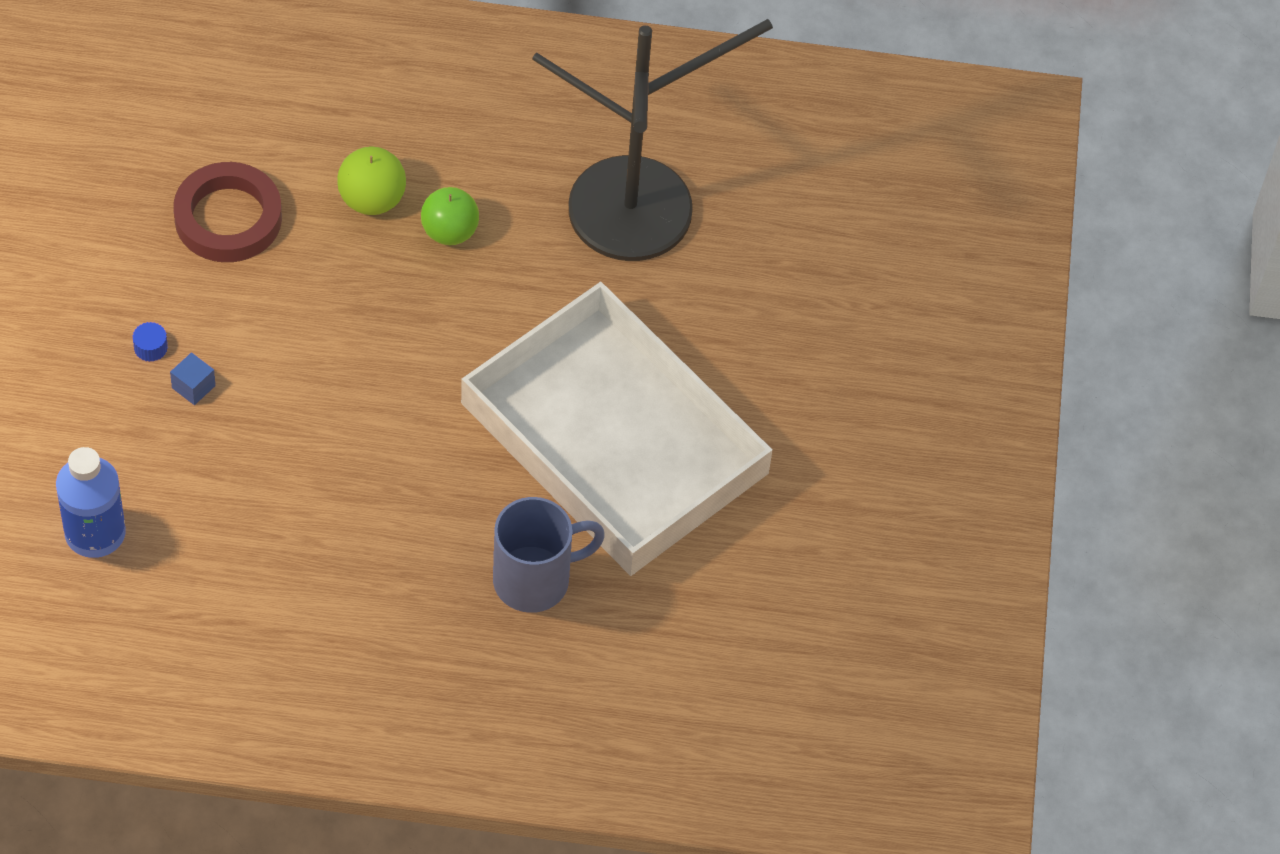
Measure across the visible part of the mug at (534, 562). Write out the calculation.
Real span: about 11.4 cm
Edges: (513, 608), (560, 507)
Span in the image = sqrt((560 - 513)^2 + (608 - 507)^2) = 111 px
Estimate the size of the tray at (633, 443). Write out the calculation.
Real span: about 27.5 cm
Edges: (526, 334), (706, 518)
Span in the image = sqrt((706 - 526)^2 + (518 - 334)^2) = 257 px
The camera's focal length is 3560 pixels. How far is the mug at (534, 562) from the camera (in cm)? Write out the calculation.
Depth = focal length * real span / span in the image = 3560 * 11.4 / 111 = 365.6 cm
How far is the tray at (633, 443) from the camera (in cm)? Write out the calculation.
Depth = focal length * real span / span in the image = 3560 * 27.5 / 257 = 380.9 cm
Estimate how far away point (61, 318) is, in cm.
368.4
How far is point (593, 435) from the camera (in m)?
3.64
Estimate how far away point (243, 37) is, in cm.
388.6
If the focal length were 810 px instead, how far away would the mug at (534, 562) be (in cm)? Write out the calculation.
Depth = focal length * real span / span in the image = 810 * 11.4 / 111 = 83.2 cm
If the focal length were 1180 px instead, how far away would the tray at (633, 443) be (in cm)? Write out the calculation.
Depth = focal length * real span / span in the image = 1180 * 27.5 / 257 = 126.3 cm
